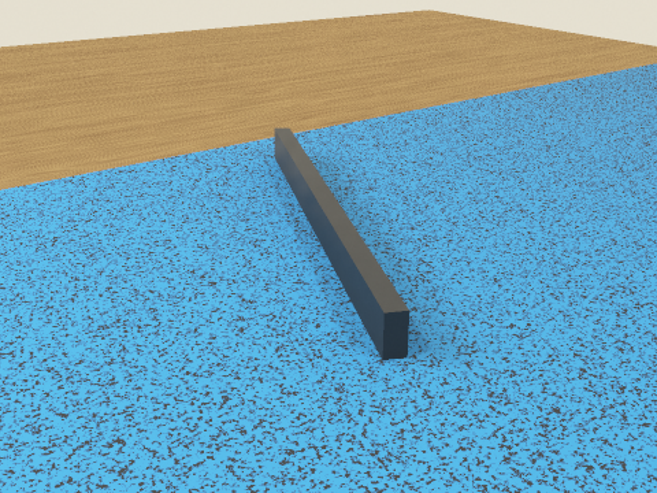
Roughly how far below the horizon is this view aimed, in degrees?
Around 23 deg
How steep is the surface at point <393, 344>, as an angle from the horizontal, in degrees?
Around 90 deg
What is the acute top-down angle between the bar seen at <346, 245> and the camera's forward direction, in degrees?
Around 12 deg
